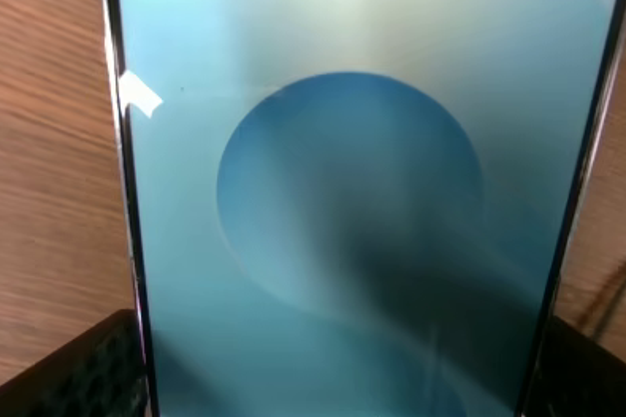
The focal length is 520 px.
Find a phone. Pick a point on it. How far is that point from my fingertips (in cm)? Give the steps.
Where the fingertips would meet: at (335, 339), depth ≈ 9.5 cm
Phone: at (365, 19), depth ≈ 6.8 cm
Forward = object depth − fingertip depth = 6.8 − 9.5 = -2.7 cm
Right of the fingertips ≈ 0.4 cm
Down from the fingertips ≈ -5.2 cm
Straight-line distance = √(forward² + right² + down²) = √((-2.7)² + 0.4² + (-5.2)²) = 5.9 cm
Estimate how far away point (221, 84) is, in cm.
7.2
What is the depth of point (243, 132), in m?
0.074
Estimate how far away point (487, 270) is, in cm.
8.2
